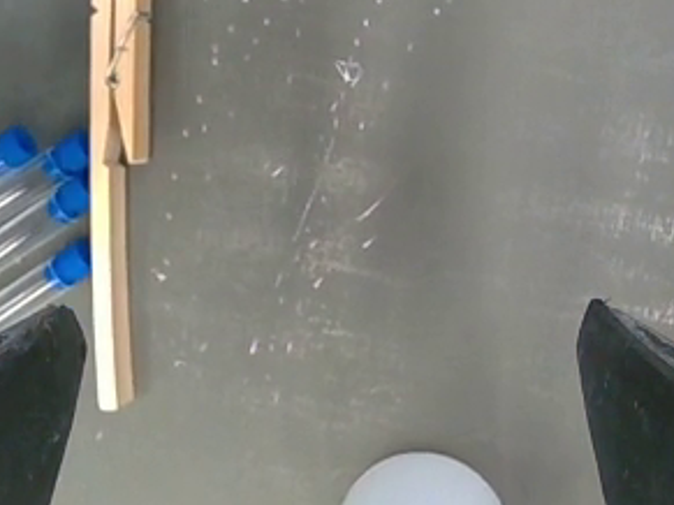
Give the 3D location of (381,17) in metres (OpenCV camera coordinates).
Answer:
(0.015, -0.080, 0.303)

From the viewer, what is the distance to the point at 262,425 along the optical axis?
32.9 centimetres

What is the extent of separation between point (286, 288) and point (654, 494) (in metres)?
0.21

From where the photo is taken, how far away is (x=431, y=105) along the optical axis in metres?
0.30

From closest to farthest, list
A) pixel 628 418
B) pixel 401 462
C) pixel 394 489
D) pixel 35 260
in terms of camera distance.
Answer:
1. pixel 628 418
2. pixel 394 489
3. pixel 401 462
4. pixel 35 260

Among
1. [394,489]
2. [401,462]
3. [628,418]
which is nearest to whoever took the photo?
[628,418]

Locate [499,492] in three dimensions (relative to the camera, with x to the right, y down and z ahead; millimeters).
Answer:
(56, 83, 318)

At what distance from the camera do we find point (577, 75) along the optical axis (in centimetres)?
29.5

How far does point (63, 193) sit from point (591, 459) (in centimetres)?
20.4

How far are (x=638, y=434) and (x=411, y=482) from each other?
0.597ft

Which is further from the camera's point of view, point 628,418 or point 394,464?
point 394,464

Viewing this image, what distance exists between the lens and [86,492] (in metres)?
0.34

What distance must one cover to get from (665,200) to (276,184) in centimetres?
13.1

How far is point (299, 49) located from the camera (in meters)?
0.31

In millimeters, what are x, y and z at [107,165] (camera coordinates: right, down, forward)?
(-78, -30, 311)

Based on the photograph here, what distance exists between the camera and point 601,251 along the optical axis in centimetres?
30.2

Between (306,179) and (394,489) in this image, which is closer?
(394,489)

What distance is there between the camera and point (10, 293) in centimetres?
33.6

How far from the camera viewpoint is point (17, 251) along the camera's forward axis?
0.33 meters

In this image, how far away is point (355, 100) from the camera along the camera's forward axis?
0.31 m

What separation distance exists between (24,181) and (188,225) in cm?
6.3

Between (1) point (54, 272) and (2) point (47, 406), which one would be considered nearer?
(2) point (47, 406)

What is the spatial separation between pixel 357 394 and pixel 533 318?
67 millimetres
